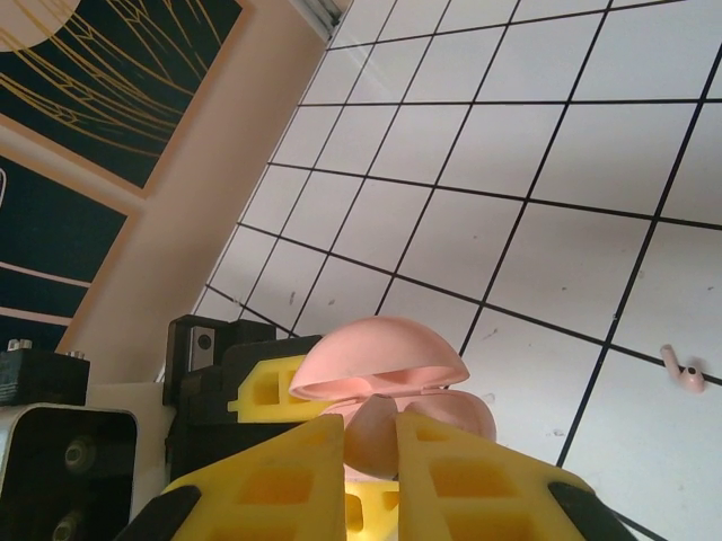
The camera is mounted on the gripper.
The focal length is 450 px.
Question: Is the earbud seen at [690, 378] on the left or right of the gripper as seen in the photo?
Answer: right

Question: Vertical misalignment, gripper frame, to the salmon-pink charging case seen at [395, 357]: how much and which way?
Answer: 0.3 inches up

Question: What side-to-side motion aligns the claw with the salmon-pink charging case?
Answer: 0.2 inches to the right

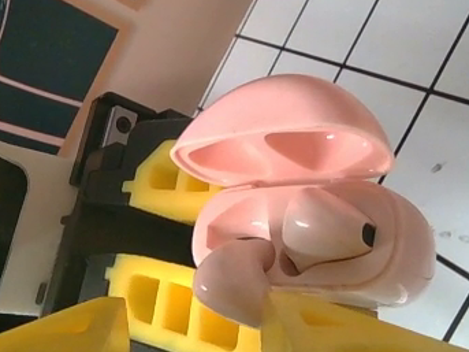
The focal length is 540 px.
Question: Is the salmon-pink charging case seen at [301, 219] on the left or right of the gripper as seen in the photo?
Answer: right

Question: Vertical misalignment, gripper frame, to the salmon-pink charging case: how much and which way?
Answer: 0.6 inches up

